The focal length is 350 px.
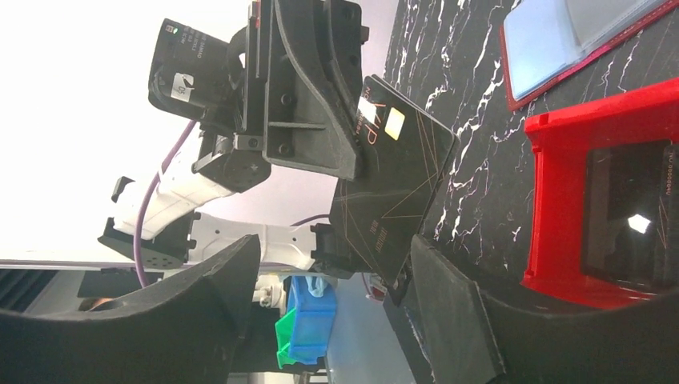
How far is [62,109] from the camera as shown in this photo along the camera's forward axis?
70.2cm

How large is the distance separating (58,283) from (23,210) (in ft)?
9.960

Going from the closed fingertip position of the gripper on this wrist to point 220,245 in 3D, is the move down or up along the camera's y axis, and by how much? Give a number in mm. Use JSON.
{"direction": "down", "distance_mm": 55}

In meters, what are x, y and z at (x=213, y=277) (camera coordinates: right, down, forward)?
(-0.034, 0.022, 0.094)

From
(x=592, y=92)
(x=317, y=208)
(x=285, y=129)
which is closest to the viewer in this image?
(x=285, y=129)

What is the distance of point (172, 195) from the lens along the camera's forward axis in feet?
1.263

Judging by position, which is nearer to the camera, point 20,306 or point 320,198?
point 320,198

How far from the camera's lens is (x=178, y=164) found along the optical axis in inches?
14.82

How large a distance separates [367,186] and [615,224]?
0.634 ft

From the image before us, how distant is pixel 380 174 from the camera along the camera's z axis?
0.144m

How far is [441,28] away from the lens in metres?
0.507

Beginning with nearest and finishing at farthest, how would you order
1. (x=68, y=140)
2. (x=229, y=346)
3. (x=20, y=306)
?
1. (x=229, y=346)
2. (x=68, y=140)
3. (x=20, y=306)

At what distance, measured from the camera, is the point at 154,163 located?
30.89 inches

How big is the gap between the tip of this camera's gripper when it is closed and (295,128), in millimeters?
86

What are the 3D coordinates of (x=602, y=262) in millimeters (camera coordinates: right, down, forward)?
(182, 47, 239)

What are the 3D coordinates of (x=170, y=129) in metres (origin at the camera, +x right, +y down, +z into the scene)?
(-0.374, -0.146, 0.760)

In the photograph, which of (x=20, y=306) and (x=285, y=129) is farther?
(x=20, y=306)

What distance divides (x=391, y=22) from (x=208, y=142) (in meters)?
0.536

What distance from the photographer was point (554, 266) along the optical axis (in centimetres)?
25.3

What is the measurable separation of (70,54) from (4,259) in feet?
1.682

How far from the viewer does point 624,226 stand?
0.227 metres

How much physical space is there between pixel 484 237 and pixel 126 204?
0.426 metres

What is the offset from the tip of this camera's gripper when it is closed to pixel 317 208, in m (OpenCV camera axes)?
(-0.059, 0.015, 0.787)

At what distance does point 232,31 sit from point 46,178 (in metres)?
0.524

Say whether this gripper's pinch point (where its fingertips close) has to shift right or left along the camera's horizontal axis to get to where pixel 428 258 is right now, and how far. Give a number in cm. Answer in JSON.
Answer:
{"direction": "right", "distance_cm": 3.2}

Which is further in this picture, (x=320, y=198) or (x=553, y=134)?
(x=320, y=198)

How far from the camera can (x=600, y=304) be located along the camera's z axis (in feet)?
0.702
